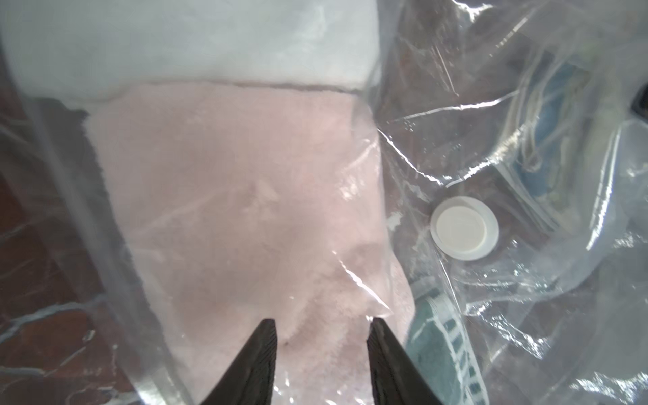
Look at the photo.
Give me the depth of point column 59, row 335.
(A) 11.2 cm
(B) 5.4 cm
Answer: A
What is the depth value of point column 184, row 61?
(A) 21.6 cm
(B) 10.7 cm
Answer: B
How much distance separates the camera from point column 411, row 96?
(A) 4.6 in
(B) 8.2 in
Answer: B
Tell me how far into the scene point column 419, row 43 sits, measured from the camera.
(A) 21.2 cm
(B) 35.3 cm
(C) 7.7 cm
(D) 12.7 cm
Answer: A
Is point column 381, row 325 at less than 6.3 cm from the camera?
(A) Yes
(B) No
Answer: B
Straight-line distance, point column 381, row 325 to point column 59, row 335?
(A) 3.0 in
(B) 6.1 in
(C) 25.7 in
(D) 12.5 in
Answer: B
